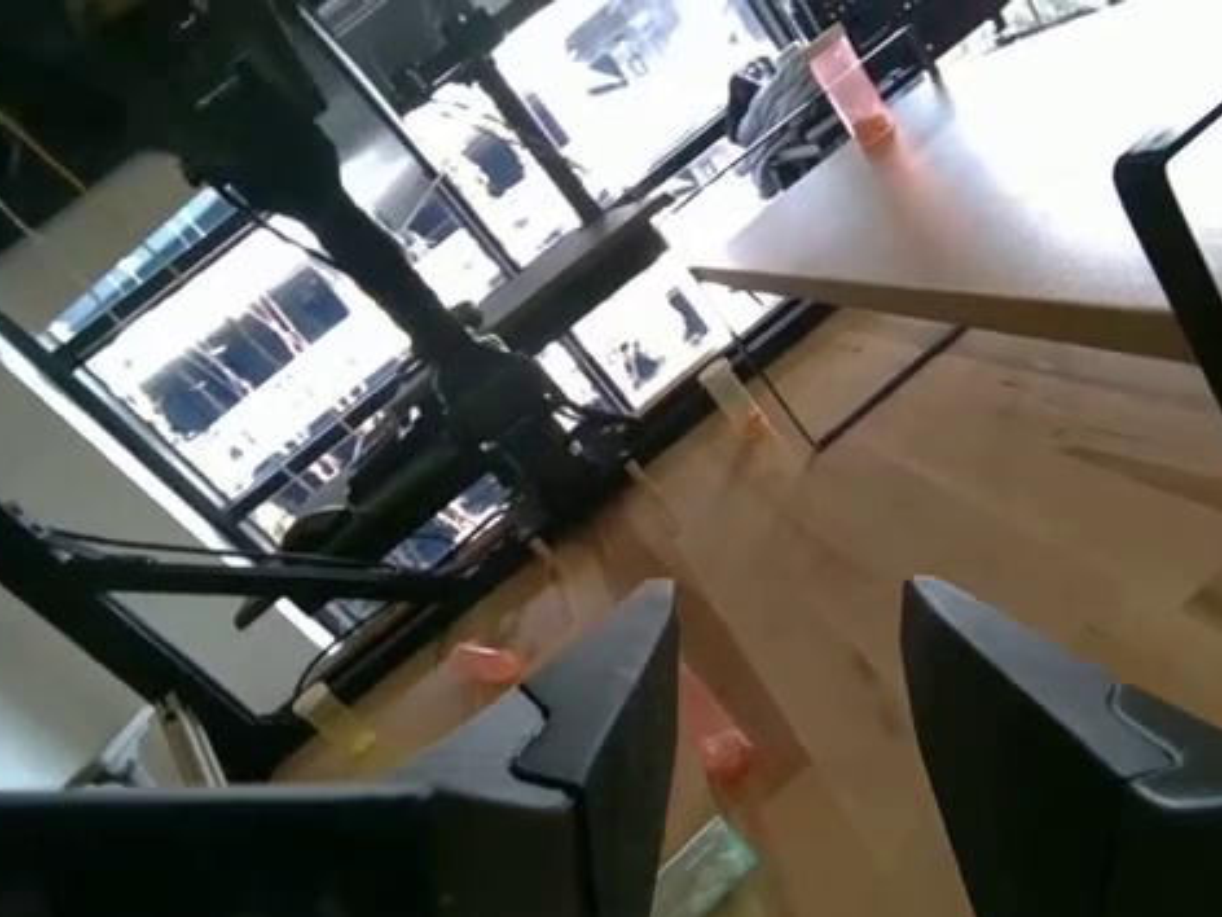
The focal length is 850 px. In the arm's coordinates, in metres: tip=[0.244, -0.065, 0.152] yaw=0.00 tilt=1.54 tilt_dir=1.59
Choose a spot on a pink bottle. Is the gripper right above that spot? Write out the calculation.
Pink bottle: pixel (837, 66)
Going straight down, the gripper lands: below the image
Gap right in the image ≈ 0.089 m
Gap up in the image ≈ 0.425 m
Image right, in the arm's axes = (cos(yaw), sin(yaw)) = (cos(0.00), sin(0.00)) = (1.000, 0.000)
Image up, in the arm's axes = (-sin(yaw), cos(yaw)) = (0.000, 1.000)
Move = gap right × image right + gap up × image up = 0.089 × (1.000, 0.000) + 0.425 × (0.000, 1.000) = (0.089, 0.425) m
Goal = tip + move = (0.244, -0.065) + (0.089, 0.425) = (0.333, 0.360) m
Length of the move = √(0.089² + 0.425²) = 0.434 m
Lined up (within 0.02 m)? 0.434 ≥ 0.02, so no
